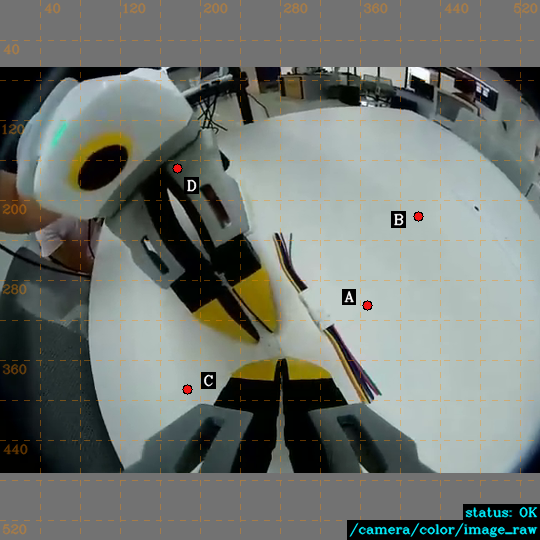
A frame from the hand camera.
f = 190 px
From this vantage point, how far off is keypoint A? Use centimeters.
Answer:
The camera is 13.7 cm from keypoint A.
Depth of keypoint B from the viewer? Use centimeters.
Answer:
About 17.2 cm from the camera.
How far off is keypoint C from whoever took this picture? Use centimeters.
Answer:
Estimated at 12.5 cm.
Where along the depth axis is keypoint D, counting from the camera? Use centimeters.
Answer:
Estimated at 8.5 cm.
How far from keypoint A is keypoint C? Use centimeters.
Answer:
I get 15.9 cm.
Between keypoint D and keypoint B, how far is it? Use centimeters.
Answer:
Just about 24.0 cm.
